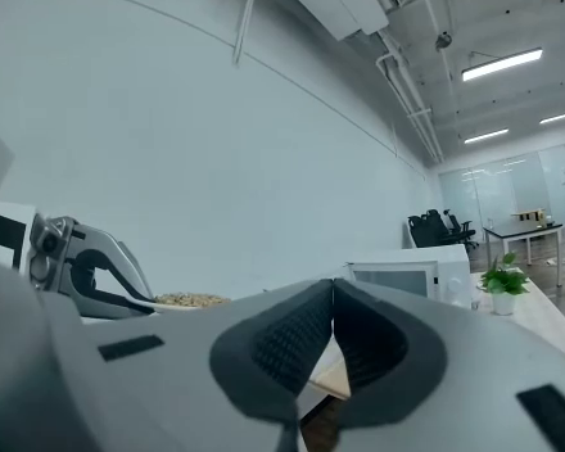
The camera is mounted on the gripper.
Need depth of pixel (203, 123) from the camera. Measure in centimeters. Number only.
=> 74.7
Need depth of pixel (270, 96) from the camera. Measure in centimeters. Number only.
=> 98.4
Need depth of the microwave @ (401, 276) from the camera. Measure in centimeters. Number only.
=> 60.1
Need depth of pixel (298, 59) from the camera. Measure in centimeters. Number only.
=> 115.4
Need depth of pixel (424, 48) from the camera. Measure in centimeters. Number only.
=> 155.6
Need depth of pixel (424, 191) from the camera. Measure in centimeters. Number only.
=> 365.1
